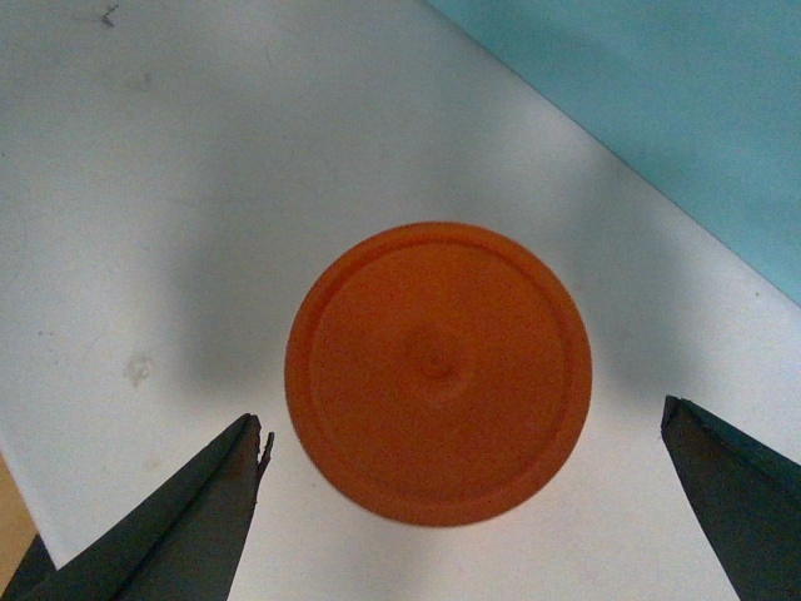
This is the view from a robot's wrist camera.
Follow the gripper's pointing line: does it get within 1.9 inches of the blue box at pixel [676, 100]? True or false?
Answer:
false
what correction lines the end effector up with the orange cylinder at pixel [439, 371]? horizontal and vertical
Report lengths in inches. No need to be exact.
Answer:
0 inches to the left and 1 inch up.
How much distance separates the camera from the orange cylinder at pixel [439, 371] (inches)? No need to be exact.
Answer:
Close to 3 inches.
